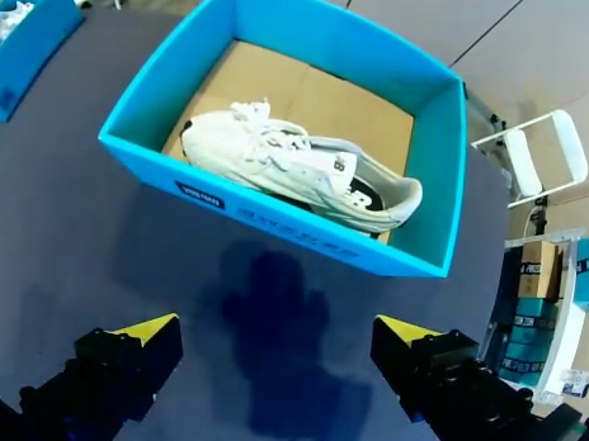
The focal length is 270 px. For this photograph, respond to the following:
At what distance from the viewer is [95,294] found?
0.938ft

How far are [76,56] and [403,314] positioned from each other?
0.773 metres

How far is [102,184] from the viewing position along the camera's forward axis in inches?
12.25

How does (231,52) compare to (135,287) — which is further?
(231,52)

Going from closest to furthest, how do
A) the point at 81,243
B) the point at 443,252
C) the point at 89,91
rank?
the point at 443,252, the point at 81,243, the point at 89,91

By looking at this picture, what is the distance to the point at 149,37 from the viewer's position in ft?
1.184

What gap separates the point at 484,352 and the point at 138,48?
5.812ft

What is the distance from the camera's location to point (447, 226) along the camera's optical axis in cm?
26.7

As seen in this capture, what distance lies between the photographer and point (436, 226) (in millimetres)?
288

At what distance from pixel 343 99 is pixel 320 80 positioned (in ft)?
0.165

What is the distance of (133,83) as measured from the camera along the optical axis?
20.6 centimetres

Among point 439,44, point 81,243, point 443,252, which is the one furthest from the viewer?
point 439,44

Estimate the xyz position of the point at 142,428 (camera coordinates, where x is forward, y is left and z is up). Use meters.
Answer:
(0.262, 0.224, -0.319)

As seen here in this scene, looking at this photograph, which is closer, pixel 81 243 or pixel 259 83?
pixel 81 243

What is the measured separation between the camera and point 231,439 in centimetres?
29.1

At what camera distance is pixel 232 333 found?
0.322 meters

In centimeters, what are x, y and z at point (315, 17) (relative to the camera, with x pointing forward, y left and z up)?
(30.2, -3.5, 29.2)

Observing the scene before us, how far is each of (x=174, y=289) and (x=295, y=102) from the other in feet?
1.065

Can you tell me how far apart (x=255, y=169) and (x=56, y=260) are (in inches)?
13.03

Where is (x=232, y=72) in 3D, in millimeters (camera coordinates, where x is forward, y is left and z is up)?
(372, 95, 237)

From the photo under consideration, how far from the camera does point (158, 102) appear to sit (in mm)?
265

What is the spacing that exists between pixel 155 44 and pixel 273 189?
1.234ft
